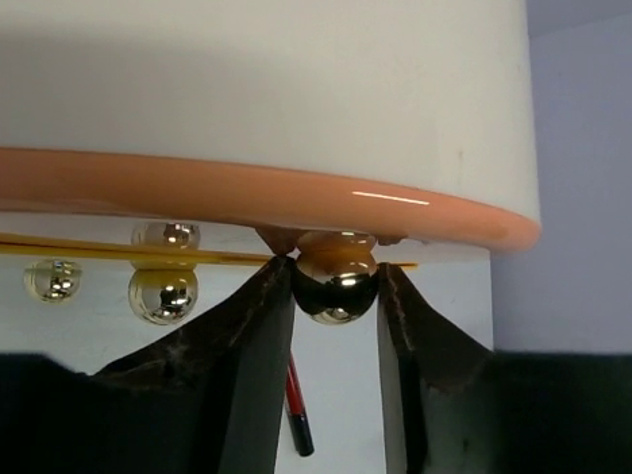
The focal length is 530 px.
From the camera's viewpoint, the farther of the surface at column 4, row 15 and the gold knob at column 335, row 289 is the gold knob at column 335, row 289.
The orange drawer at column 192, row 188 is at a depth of 0.088 metres.
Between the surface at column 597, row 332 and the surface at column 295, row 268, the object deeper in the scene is the surface at column 597, row 332.
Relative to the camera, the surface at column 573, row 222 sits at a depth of 0.713 metres.
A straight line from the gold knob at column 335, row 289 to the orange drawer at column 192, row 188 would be 0.054 metres long.
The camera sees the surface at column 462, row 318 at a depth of 0.677 metres.
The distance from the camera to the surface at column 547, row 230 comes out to 0.736 metres.
